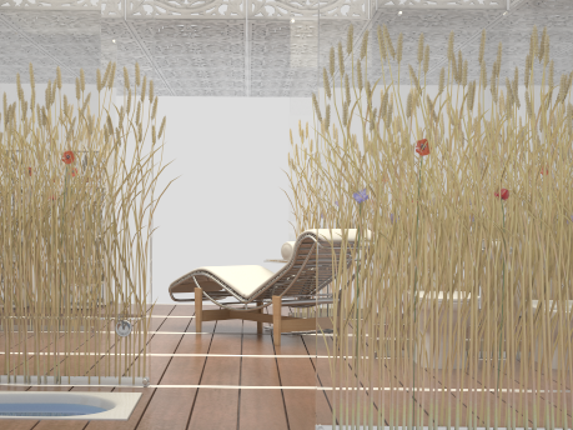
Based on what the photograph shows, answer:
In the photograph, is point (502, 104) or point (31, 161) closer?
point (502, 104)

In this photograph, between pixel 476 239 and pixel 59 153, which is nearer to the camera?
pixel 476 239

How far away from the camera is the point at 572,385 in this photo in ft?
15.3

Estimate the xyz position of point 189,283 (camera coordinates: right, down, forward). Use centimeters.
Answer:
(-77, 54, 876)

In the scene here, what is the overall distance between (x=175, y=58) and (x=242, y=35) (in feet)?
6.43

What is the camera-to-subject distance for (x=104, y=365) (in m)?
5.85

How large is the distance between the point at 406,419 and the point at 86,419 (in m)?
1.41

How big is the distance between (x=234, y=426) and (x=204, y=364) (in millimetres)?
1961

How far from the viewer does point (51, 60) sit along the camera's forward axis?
583 centimetres

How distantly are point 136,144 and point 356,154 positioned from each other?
1636 millimetres

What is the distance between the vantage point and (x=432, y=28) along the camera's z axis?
4641 mm

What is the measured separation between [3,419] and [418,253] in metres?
1.98

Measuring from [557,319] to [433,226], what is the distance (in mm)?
635

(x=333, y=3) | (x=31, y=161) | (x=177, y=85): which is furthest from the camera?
(x=177, y=85)

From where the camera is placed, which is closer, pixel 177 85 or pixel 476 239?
pixel 476 239

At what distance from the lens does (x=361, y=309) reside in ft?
15.2

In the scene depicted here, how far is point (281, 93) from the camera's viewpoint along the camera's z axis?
1770cm

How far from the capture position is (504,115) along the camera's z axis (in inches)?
183

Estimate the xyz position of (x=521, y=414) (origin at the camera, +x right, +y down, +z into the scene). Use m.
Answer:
(0.96, 0.82, 4.66)

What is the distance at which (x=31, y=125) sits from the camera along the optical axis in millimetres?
5825

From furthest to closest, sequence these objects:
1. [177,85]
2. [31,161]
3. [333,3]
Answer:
[177,85] → [31,161] → [333,3]

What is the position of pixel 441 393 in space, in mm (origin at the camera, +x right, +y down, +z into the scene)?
(637, 733, 4654)

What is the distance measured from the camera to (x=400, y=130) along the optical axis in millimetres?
4639
